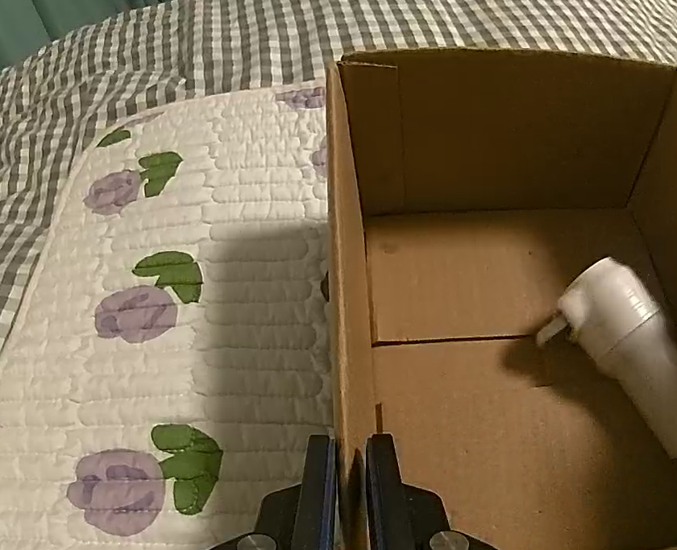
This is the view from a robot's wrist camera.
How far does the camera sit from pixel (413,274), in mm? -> The distance between the lens and pixel (413,274) is 261 mm.
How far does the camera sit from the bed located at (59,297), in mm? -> The distance between the lens and the bed located at (59,297) is 255 mm.
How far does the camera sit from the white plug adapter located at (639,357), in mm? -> The distance between the lens and the white plug adapter located at (639,357) is 197 mm.
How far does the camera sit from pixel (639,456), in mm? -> The distance between the lens and pixel (639,456) is 191 mm.
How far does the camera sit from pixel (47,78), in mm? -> The distance between the lens and pixel (47,78) is 468 mm.
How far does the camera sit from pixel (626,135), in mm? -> The distance between the lens and pixel (626,135) is 226 mm.
